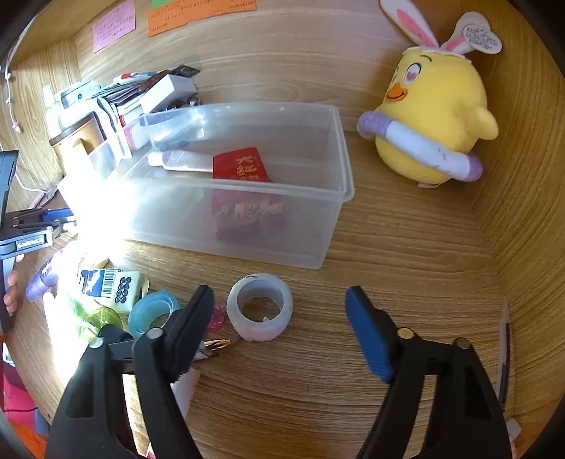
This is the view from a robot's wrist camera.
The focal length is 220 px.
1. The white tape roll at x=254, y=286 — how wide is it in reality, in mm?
Somewhere near 37 mm.
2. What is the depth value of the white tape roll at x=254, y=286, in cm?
I'd estimate 13.1 cm.
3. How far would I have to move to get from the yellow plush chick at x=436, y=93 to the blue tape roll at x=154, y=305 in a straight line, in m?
Roughly 0.292 m.
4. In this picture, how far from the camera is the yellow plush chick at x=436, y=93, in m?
About 0.132 m.
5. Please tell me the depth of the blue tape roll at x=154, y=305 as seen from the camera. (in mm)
It's 122 mm away.
